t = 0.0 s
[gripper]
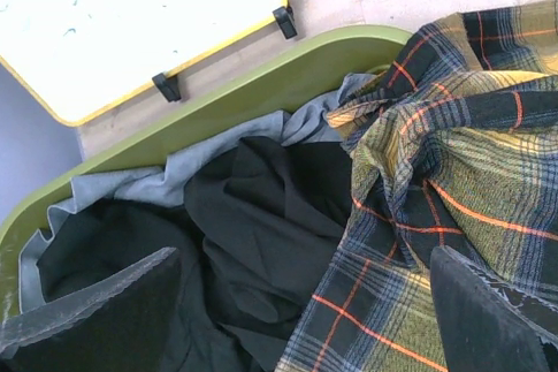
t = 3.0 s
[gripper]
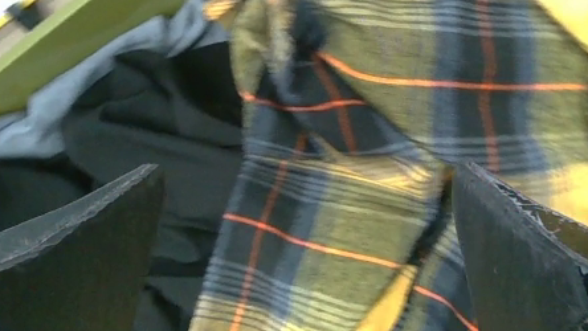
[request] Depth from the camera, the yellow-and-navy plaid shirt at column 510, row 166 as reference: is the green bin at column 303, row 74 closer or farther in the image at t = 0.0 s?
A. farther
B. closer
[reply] A.
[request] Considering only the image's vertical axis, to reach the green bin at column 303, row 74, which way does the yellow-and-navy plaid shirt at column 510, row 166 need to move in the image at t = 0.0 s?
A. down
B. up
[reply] B.
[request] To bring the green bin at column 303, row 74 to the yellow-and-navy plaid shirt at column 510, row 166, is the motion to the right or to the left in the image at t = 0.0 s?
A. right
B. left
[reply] A.
